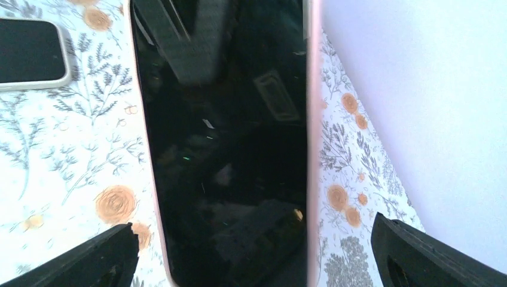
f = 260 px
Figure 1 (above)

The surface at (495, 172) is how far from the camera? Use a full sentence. From where the picture was taken, the surface at (495, 172) is about 36.5 cm away.
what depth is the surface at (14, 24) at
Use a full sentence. Measured from the camera, the surface at (14, 24) is 25.6 cm away.
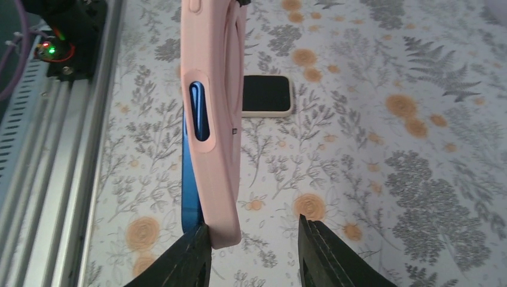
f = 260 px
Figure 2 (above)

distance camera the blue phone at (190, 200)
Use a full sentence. From the viewpoint of this photo, the blue phone at (190, 200) is 9.3 cm away.
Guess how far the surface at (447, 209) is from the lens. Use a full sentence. The scene depth at the surface at (447, 209) is 31.4 cm.
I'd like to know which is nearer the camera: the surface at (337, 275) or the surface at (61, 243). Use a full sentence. Between the surface at (337, 275) and the surface at (61, 243), the lens is nearest to the surface at (337, 275).
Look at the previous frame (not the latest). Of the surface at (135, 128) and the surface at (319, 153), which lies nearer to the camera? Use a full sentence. Looking at the surface at (135, 128) and the surface at (319, 153), what sits nearer the lens is the surface at (135, 128).
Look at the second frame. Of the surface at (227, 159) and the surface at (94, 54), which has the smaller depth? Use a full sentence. Out of the surface at (227, 159) and the surface at (94, 54), closest to the camera is the surface at (227, 159).
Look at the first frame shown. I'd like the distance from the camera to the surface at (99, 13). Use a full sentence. The distance from the camera to the surface at (99, 13) comes out to 30.9 cm.
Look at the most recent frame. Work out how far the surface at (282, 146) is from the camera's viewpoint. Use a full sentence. From where the picture was taken, the surface at (282, 146) is about 35.8 cm away.
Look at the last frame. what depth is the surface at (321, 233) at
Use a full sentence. The surface at (321, 233) is at a depth of 8.0 cm.
